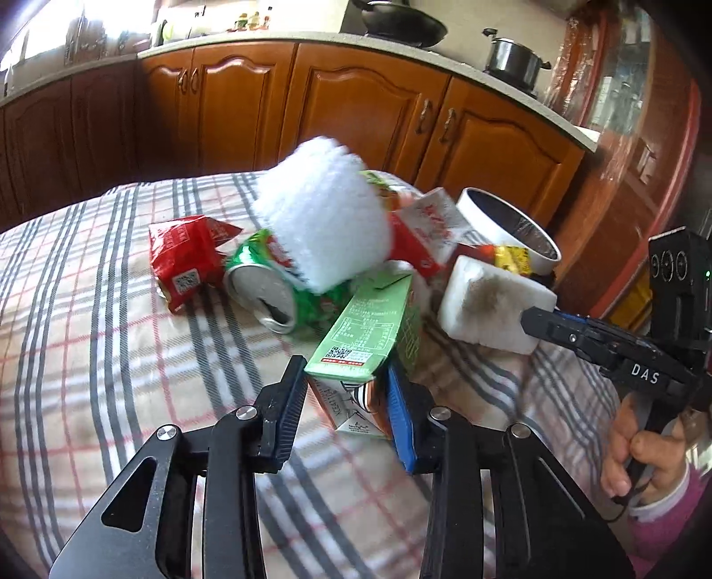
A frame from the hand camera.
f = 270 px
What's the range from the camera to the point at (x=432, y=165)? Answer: 70.8 centimetres
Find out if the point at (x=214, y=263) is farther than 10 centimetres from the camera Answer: yep
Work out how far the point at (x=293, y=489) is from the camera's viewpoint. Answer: 10.8 centimetres
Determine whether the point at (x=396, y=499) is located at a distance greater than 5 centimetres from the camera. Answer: yep
